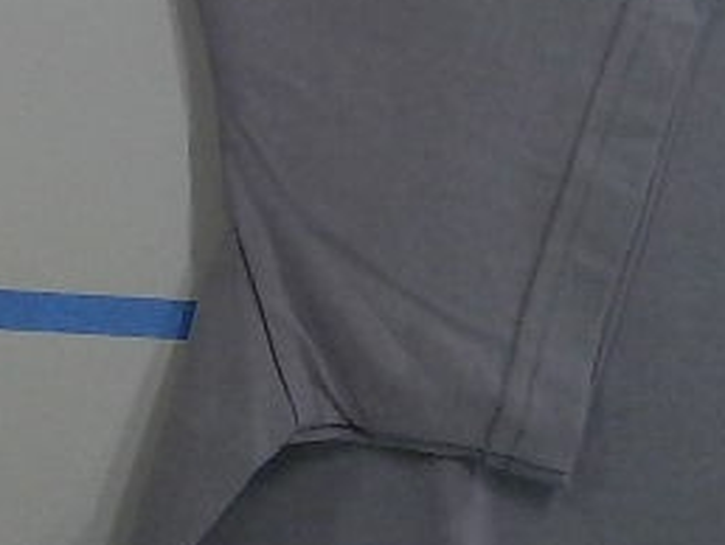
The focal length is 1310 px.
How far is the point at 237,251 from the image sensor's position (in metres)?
0.34

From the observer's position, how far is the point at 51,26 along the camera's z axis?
1.108ft

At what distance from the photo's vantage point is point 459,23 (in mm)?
366

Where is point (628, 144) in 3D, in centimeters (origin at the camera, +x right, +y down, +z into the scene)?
(7.3, -3.6, 37.0)

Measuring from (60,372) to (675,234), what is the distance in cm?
16.9

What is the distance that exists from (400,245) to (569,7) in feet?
0.29

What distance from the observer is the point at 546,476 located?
0.34 meters

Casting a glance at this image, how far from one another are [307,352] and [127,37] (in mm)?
96

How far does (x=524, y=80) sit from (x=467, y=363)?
82 mm

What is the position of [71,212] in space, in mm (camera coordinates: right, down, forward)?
(-74, -15, 329)

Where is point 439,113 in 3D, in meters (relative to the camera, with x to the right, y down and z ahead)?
(0.021, -0.043, 0.359)

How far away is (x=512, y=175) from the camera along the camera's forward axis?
1.178ft

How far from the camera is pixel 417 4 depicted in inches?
14.36

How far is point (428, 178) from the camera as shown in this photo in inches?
13.92

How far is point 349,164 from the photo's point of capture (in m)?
0.35

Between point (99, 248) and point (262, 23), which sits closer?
point (99, 248)

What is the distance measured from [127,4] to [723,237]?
6.85 inches

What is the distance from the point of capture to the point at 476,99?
1.188 ft

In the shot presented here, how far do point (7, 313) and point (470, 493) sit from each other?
4.88 inches
